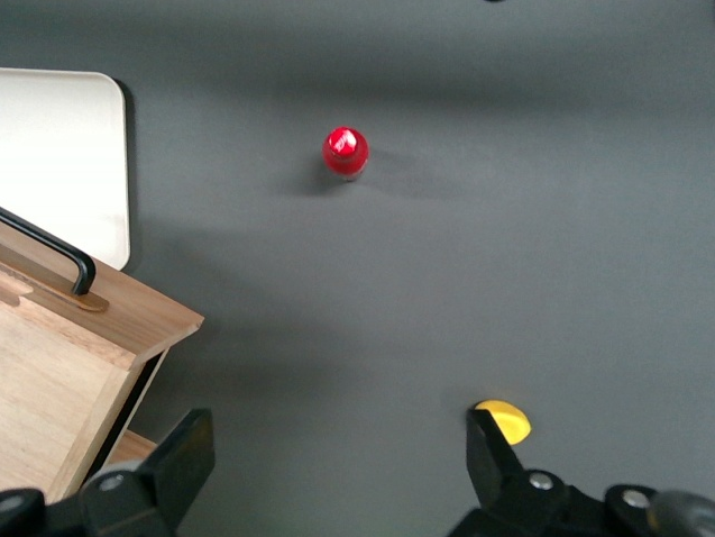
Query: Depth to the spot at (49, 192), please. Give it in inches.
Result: 23.6 in
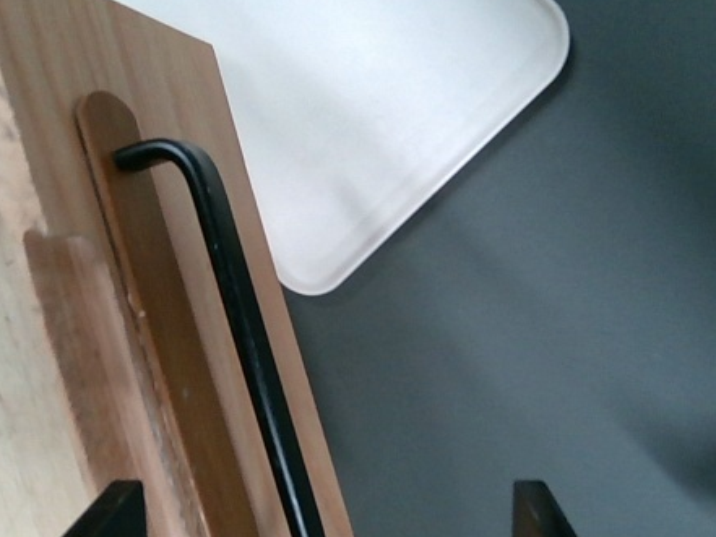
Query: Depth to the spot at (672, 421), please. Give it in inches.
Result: 16.5 in
